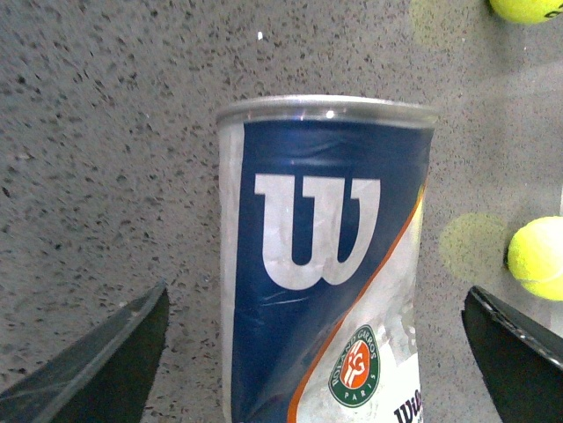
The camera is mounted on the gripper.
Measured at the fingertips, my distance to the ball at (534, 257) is 25.4 cm.
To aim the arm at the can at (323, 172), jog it 0.3 cm right and 3.4 cm up.
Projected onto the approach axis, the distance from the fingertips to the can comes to 0.8 cm.
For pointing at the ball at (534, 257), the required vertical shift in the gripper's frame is down.
